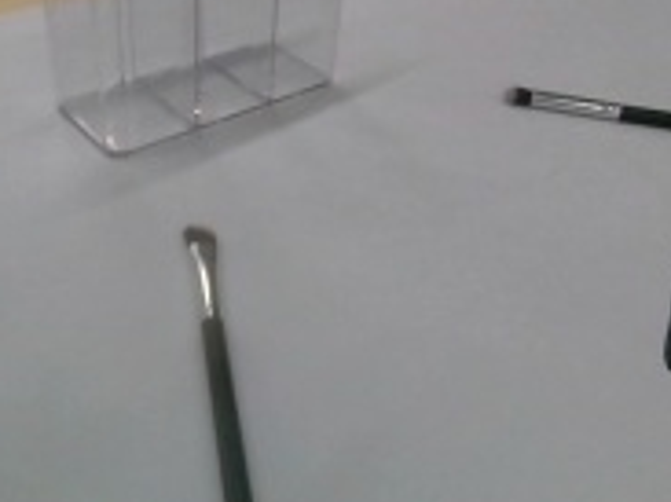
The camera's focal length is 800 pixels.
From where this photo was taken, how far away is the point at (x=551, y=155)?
It's roughly 36.0 centimetres from the lens.

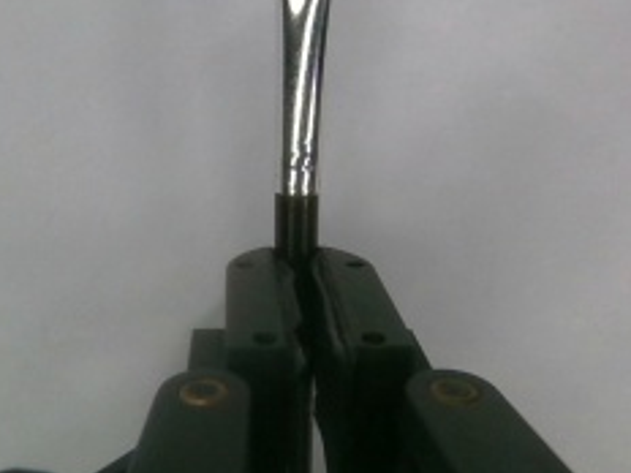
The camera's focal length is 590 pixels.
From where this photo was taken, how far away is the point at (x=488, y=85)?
It's roughly 14.5 centimetres from the lens.

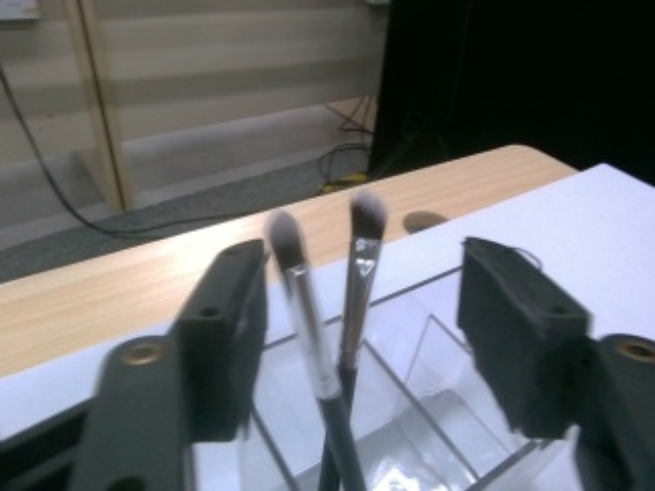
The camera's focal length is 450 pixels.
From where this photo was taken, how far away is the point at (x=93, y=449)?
It's roughly 5.0 centimetres from the lens.

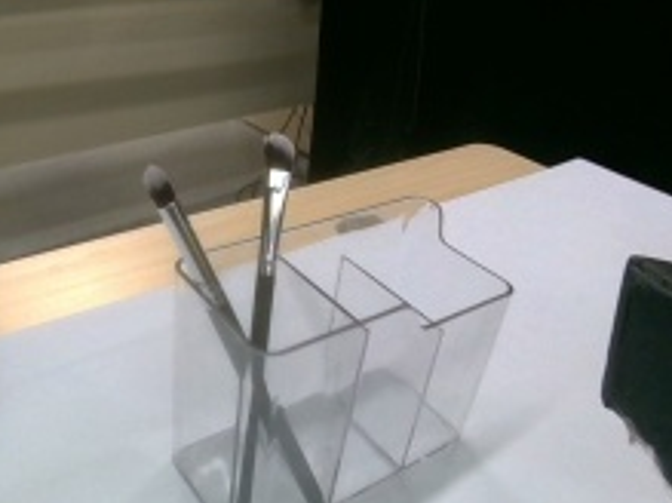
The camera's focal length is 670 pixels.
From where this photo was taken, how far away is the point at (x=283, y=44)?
It's roughly 181.2 centimetres from the lens.

